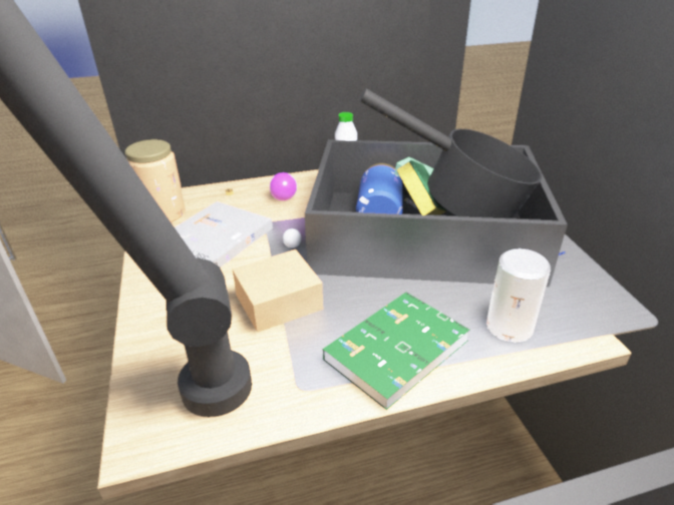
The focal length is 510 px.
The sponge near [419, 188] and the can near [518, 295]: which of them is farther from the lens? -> The sponge is further.
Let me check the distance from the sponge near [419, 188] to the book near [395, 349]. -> approx 0.327 m
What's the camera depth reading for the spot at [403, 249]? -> Approximately 0.817 m.
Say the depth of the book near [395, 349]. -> Somewhere near 0.688 m.
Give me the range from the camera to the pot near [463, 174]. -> About 0.813 m.
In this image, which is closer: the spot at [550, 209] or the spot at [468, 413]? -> That would be the spot at [550, 209].
